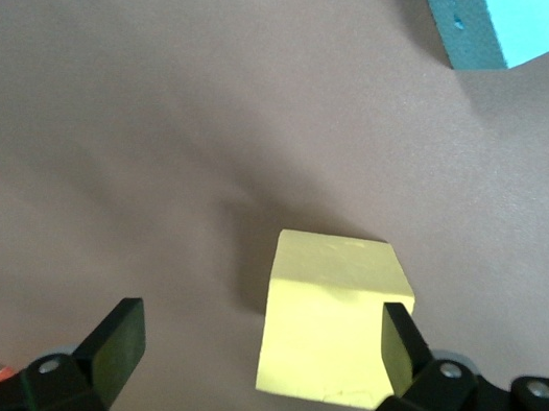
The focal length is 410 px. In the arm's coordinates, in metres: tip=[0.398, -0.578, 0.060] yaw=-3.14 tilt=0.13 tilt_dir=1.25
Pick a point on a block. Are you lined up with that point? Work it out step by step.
Block: at (331, 282)
Spot straight below the gripper: (265, 310)
Gap right in the picture ≈ 0.028 m
Gap up in the picture ≈ 0.011 m
Picture right, in the arm's axes = (cos(yaw), sin(yaw)) = (cos(-3.14), sin(-3.14)) = (-1.000, -0.002)
Picture up, in the arm's axes = (-sin(yaw), cos(yaw)) = (0.002, -1.000)
Move = gap right · picture right + gap up · picture up = 0.028 · (-1.000, -0.002) + 0.011 · (0.002, -1.000) = (-0.028, -0.011) m
Target = tip + move = (0.398, -0.578) + (-0.028, -0.011) = (0.370, -0.589) m
Length of the move = √((-0.028)² + (-0.011)²) = 0.030 m
Lined up (within 0.02 m)? 0.030 ≥ 0.02, so no
